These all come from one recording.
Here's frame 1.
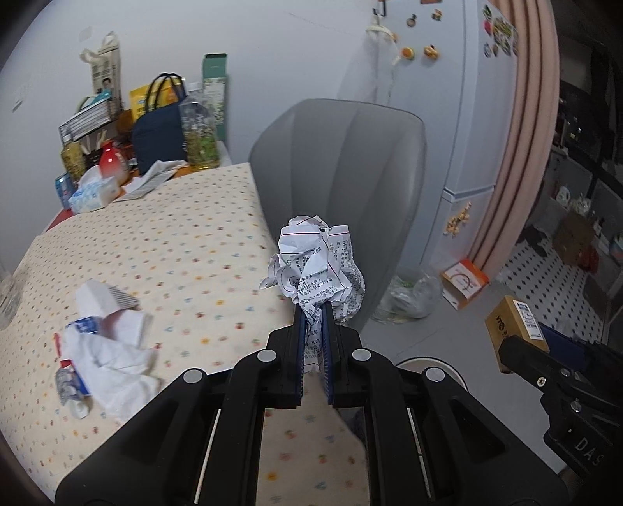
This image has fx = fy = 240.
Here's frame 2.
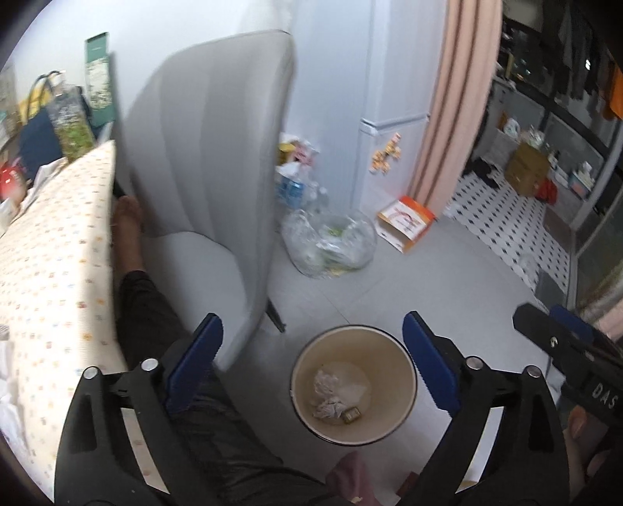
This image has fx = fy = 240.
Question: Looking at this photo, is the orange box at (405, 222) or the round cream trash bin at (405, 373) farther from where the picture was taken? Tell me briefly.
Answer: the orange box

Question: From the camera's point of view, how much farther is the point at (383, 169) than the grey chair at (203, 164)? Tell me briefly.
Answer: Estimated 0.449 m.

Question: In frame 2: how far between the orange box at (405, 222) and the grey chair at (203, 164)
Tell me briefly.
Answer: Around 0.934 m, point to point.

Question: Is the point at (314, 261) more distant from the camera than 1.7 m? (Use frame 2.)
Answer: No

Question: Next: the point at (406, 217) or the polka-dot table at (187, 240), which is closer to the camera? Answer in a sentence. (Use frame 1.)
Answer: That's the polka-dot table at (187, 240).

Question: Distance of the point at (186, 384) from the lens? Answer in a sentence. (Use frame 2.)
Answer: The point at (186, 384) sits about 0.070 m away.

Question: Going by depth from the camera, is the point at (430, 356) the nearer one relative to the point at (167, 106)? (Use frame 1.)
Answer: No

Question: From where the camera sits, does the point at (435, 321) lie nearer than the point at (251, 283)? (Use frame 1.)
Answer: No

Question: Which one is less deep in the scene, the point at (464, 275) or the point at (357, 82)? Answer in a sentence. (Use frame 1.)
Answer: The point at (357, 82) is closest.

